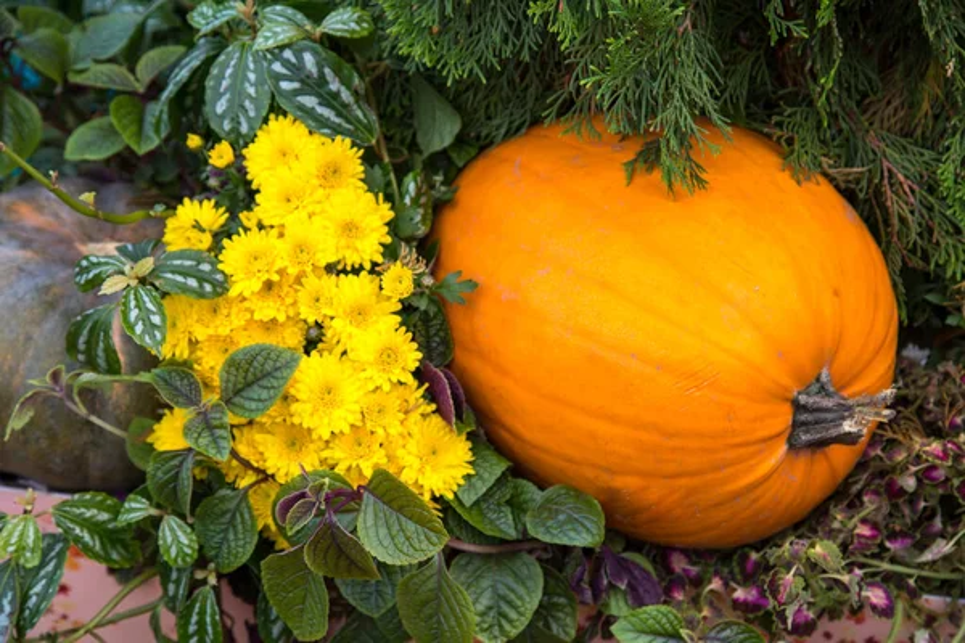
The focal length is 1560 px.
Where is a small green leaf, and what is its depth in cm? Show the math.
Pixel: (237, 92)
Edge pixels: (234, 140), (242, 40)
Size in the image = √((242 - 234)² + (140 - 40)²) = 100 px
Actual size ≈ 7.0 cm
Depth = focal length · actual size / size in the image = 1560 · 7.0 / 100 = 109.2 cm
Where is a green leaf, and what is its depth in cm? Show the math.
Pixel: (322, 92)
Edge pixels: (271, 50), (373, 137)
Size in the image = √((373 - 271)² + (137 - 50)²) = 134 px
Actual size ≈ 9.4 cm
Depth = focal length · actual size / size in the image = 1560 · 9.4 / 134 = 109.4 cm
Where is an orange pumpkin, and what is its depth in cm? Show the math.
Pixel: (669, 333)
Edge pixels: (441, 217), (869, 433)
Size in the image = √((869 - 441)² + (433 - 217)²) = 479 px
Actual size ≈ 32.0 cm
Depth = focal length · actual size / size in the image = 1560 · 32.0 / 479 = 104.2 cm
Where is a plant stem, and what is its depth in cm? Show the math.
Pixel: (494, 547)
Edge pixels: (449, 545), (544, 545)
Size in the image = 544 - 449 = 95 px
Actual size ≈ 6.5 cm
Depth = focal length · actual size / size in the image = 1560 · 6.5 / 95 = 106.7 cm
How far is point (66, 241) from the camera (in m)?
1.184
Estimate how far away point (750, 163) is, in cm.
108.2
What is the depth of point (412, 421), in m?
1.024
